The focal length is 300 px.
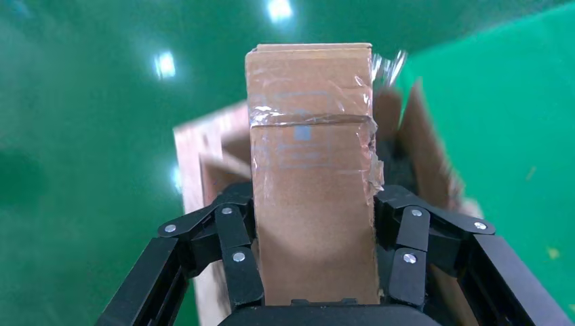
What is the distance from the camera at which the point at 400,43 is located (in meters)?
0.502

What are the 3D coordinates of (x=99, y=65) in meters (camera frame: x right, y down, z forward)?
(-0.402, -0.215, 0.622)

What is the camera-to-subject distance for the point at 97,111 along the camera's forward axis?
60.6cm

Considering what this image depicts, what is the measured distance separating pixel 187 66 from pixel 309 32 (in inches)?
9.58

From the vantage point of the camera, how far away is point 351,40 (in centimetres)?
52.2

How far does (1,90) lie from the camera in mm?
668

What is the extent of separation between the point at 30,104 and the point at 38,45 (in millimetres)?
141

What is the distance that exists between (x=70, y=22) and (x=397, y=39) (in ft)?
2.301

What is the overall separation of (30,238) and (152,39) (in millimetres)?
479

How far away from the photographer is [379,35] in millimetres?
513

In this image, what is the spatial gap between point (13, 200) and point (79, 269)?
227mm

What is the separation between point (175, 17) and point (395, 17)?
1.402 ft

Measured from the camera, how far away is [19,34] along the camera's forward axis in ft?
2.241

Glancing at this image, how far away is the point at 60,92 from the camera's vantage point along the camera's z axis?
0.634 meters

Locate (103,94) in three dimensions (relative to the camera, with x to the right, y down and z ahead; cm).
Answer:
(-38.4, -15.1, 60.9)

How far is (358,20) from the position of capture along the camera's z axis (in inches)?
20.69

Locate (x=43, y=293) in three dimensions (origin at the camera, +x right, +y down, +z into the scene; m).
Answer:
(-0.482, 0.249, 0.576)

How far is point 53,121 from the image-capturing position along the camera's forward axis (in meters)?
0.628
